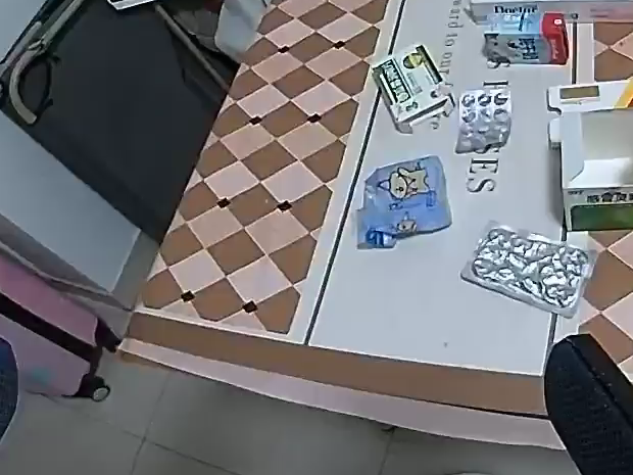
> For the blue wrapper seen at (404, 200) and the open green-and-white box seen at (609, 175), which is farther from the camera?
blue wrapper
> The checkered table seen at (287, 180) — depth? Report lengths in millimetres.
712
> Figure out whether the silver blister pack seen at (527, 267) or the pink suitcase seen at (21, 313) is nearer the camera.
silver blister pack
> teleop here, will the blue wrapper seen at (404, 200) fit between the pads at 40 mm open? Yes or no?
no
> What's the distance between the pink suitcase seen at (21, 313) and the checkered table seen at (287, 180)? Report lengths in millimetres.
903
